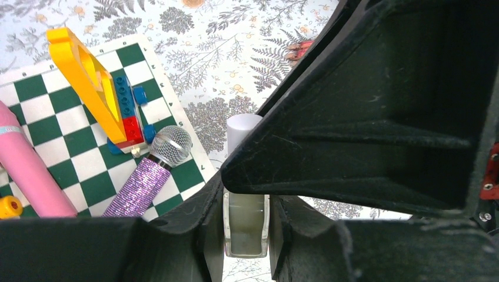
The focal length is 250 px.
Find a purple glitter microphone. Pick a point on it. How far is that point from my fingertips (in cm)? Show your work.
Where the fingertips would meet: at (246, 175), depth ≈ 14.9 cm
Purple glitter microphone: at (147, 176), depth ≈ 30.8 cm
Ahead = object depth − fingertip depth = 30.8 − 14.9 = 15.9 cm
Right of the fingertips ≈ -12.4 cm
Down from the fingertips ≈ 2.1 cm
Straight-line distance = √(ahead² + right² + down²) = √(15.9² + (-12.4)² + 2.1²) = 20.3 cm
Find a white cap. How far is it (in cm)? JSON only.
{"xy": [242, 129], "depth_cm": 9.5}
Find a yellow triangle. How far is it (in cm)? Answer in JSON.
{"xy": [88, 82], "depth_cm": 23.1}
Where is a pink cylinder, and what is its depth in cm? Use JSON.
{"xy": [26, 170], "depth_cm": 30.3}
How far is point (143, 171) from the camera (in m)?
0.308
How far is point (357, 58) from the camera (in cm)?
6.8
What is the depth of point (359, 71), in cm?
7.0
